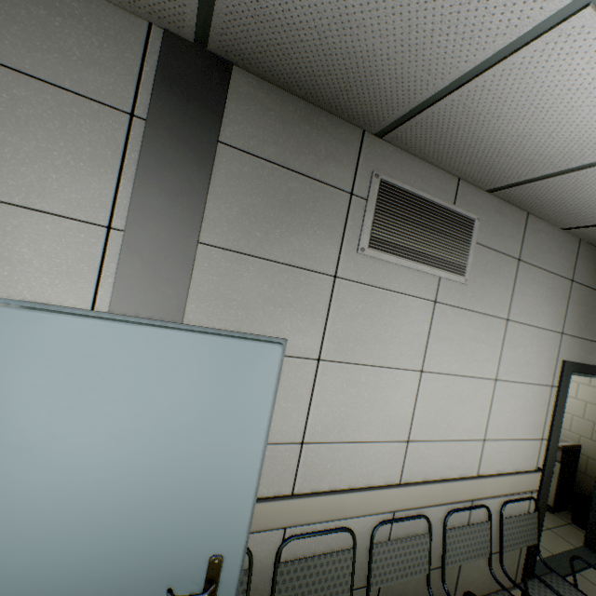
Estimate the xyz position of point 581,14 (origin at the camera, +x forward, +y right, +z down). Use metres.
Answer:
(0.91, 0.87, -0.87)

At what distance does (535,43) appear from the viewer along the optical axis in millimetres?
1023

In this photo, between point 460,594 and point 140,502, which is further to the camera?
point 460,594

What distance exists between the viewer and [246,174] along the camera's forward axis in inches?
58.0

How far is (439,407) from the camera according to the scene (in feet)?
7.02

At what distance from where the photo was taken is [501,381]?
241cm

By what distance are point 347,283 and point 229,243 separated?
0.72 metres

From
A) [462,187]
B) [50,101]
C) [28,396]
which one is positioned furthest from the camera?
[462,187]

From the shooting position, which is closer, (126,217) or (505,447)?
(126,217)

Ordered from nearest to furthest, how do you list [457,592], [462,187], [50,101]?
1. [50,101]
2. [462,187]
3. [457,592]

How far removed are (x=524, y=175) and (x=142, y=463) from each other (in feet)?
8.42

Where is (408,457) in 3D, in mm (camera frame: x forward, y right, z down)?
(2053, 760, 1100)

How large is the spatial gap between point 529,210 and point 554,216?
21 cm

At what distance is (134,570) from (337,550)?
114cm

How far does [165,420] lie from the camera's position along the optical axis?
1.23 meters

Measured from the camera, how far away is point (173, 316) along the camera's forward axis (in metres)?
1.36

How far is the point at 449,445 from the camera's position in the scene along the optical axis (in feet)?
7.25

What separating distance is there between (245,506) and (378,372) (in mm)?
1040

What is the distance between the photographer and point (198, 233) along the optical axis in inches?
54.2

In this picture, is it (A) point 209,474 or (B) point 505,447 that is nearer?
(A) point 209,474

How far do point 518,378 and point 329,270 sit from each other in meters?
2.02

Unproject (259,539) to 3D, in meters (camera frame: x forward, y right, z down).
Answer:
(1.65, -0.21, 1.33)

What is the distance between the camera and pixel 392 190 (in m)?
1.81
